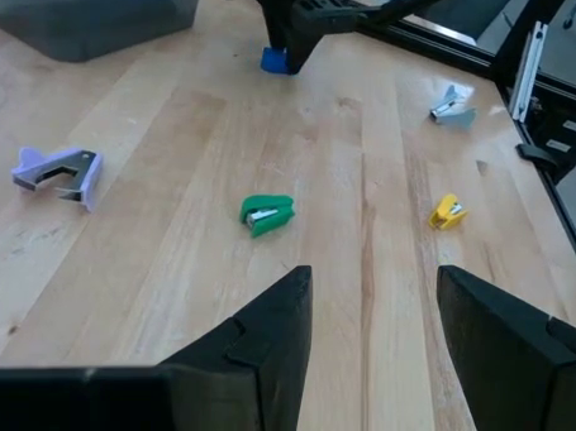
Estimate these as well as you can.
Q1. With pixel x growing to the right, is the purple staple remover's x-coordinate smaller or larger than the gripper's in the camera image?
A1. Smaller

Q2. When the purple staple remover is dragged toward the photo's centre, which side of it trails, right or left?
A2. Left

